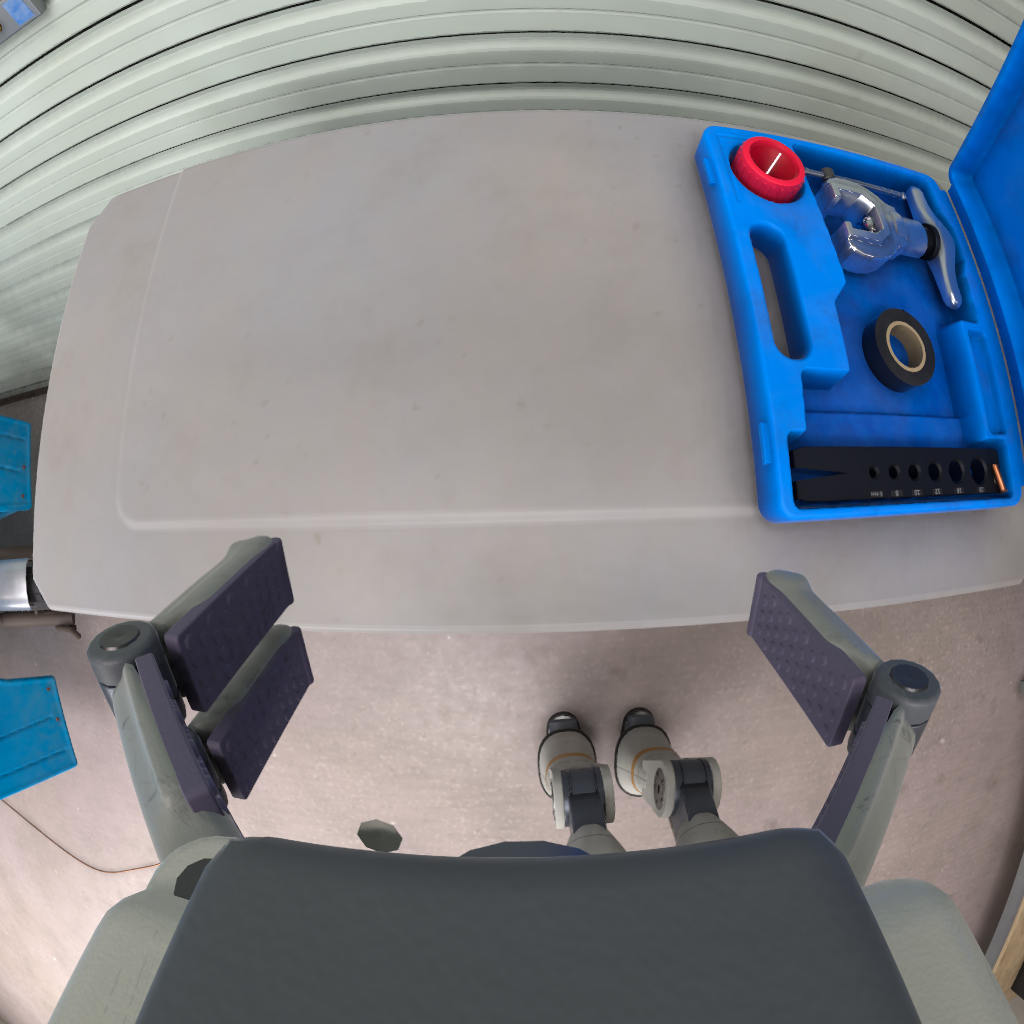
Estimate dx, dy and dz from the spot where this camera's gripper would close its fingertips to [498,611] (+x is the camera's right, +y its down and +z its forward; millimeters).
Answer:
(-11, 36, 190)

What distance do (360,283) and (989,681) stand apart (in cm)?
182.1

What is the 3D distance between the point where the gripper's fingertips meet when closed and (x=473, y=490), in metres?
0.201

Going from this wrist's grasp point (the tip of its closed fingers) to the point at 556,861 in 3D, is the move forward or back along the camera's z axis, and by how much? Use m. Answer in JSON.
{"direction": "back", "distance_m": 0.111}

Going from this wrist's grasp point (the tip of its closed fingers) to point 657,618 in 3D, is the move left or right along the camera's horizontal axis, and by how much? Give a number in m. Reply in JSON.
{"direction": "right", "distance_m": 0.088}

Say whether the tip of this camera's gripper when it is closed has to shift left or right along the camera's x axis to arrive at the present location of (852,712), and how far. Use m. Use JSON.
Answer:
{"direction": "right", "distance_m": 0.064}

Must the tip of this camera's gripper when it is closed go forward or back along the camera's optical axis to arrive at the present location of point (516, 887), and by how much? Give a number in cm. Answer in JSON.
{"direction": "back", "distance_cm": 11.2}

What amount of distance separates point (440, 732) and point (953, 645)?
1.397 m

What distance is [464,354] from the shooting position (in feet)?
1.095

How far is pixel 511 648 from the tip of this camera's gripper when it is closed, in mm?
1026

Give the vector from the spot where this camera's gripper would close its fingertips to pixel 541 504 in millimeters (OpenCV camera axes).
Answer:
(15, -30, 193)

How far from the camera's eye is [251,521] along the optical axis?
1.077 ft

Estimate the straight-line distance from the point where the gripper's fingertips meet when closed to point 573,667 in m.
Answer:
1.039

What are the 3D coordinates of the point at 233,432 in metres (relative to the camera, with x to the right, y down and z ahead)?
(-0.196, -0.056, 0.334)

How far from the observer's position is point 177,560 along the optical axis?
0.329 meters

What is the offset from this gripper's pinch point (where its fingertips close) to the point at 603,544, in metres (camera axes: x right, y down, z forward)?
(0.053, -0.005, 0.192)

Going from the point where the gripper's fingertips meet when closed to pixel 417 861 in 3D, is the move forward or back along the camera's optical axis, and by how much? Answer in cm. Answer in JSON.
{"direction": "back", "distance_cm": 11.1}

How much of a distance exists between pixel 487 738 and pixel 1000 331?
1.142m

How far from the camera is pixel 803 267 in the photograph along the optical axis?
29.7 centimetres

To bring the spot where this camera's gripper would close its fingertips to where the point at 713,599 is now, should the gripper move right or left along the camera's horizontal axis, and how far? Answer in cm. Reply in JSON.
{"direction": "right", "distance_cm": 12.5}
